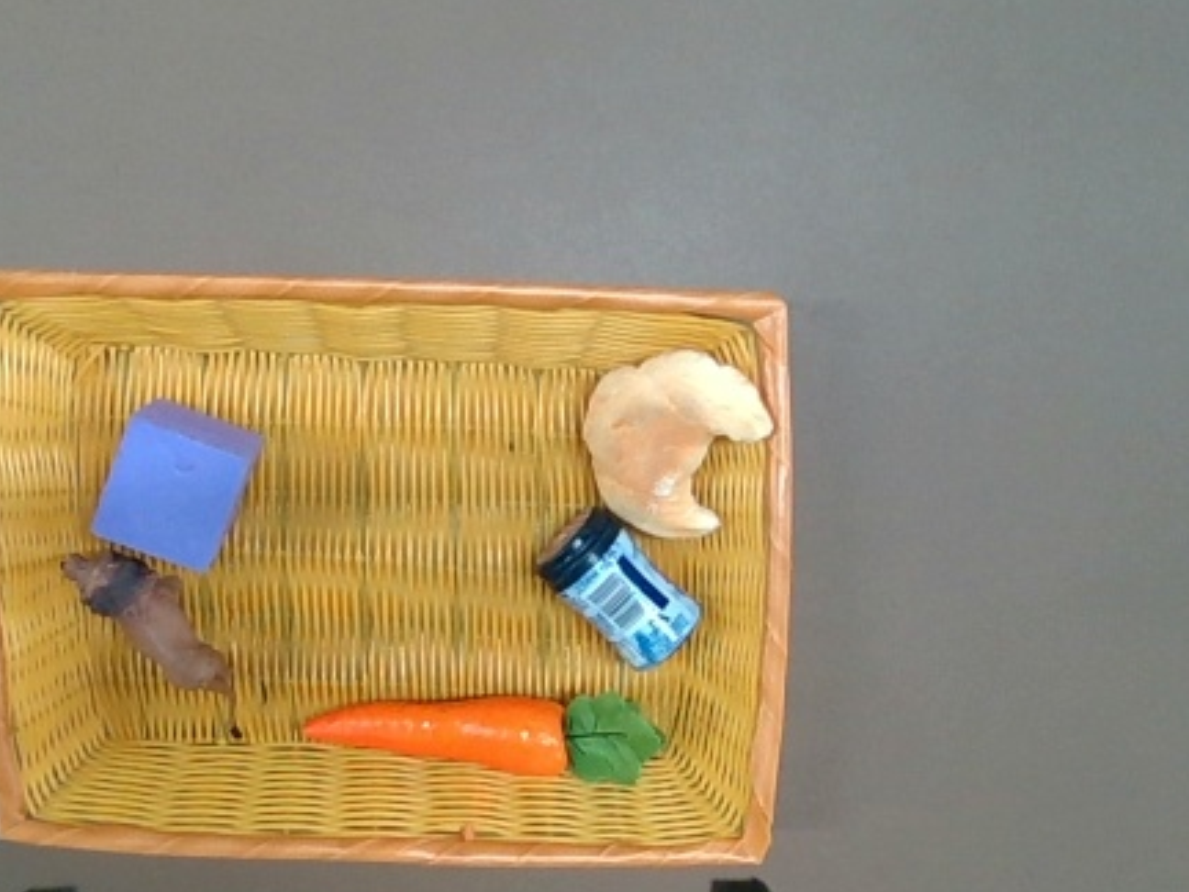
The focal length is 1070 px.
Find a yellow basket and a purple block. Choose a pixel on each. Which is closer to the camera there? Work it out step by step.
Yellow basket: at (414, 408), depth ≈ 56.6 cm
Purple block: at (180, 472), depth ≈ 50.8 cm
Depths: 50.8 < 56.6
Closer to the camera: purple block
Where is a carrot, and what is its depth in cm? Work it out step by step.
Pixel: (510, 733)
Edge pixels: (306, 736), (562, 736)
Span in the image = 562 - 306 = 256 px
Actual span ≈ 13.9 cm
Distance from the camera = focal length · actual span / span in the image = 1070 · 13.9 / 256 = 58.1 cm
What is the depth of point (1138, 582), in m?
0.584
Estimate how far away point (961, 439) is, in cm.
57.3
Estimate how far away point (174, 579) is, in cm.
57.0
